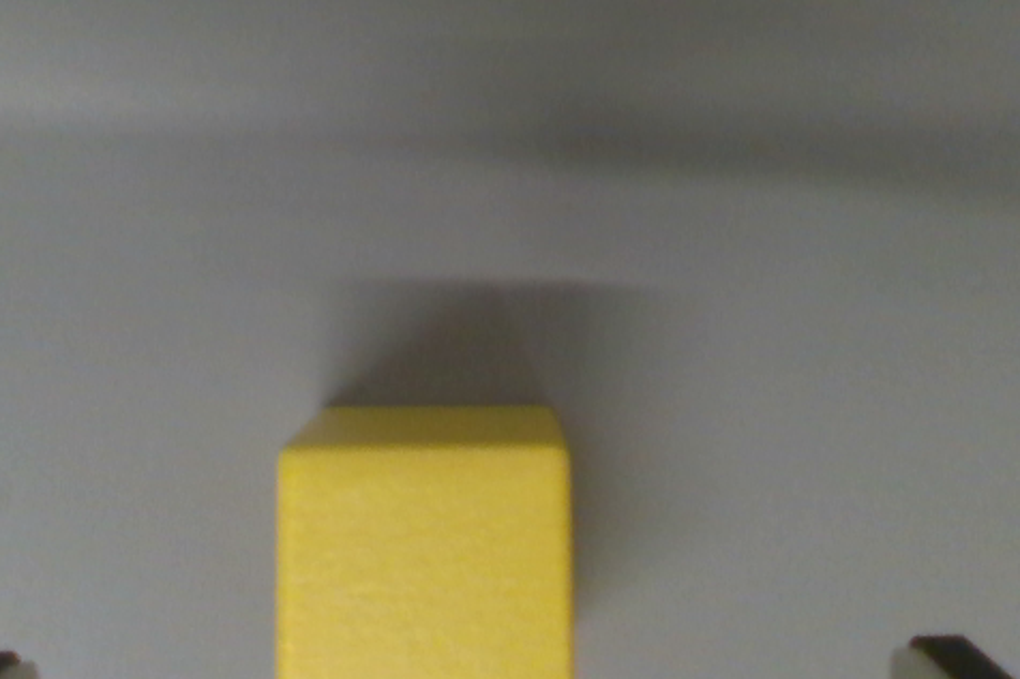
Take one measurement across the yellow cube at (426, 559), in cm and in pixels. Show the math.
Actual size ≈ 4.3 cm
Edge pixels: (279, 559), (571, 559)
Size in pixels = 571 - 279 = 292 px
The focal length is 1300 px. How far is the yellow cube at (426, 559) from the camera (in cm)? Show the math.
Depth = focal length * actual size / size in pixels = 1300 * 4.3 / 292 = 19.1 cm
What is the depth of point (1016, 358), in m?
0.235
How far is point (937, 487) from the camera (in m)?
0.236
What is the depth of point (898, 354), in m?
0.235
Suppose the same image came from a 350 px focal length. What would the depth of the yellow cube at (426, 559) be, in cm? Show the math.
Depth = focal length * actual size / size in pixels = 350 * 4.3 / 292 = 5.2 cm
